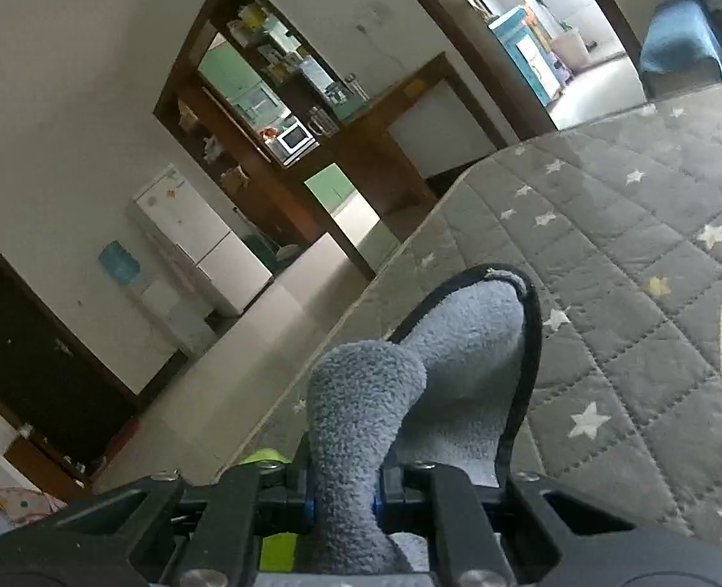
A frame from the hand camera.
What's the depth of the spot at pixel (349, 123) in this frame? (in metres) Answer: ~1.94 metres.
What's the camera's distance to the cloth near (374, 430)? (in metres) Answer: ~0.10 metres.
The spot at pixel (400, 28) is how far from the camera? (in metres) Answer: ~2.28 metres.
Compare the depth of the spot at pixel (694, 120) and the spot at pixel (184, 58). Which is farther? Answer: The spot at pixel (184, 58).
